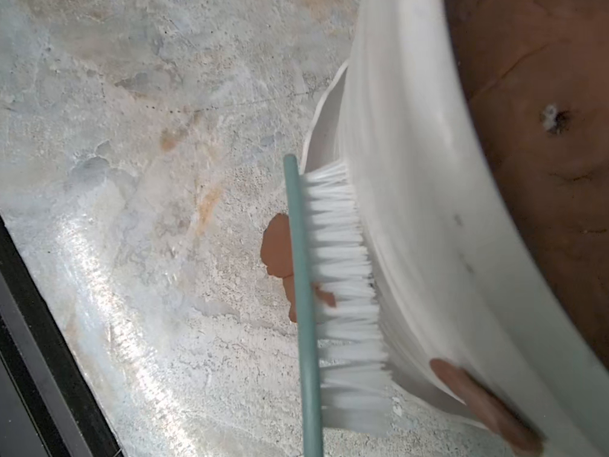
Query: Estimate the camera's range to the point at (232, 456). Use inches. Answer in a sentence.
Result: The camera is 8.3 inches from the point at (232, 456).
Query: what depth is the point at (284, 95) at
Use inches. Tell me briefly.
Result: 8.8 inches, roughly.
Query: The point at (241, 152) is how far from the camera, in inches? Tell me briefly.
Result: Close to 8.6 inches.
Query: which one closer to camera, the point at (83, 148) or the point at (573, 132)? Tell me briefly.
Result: The point at (573, 132), it seems.
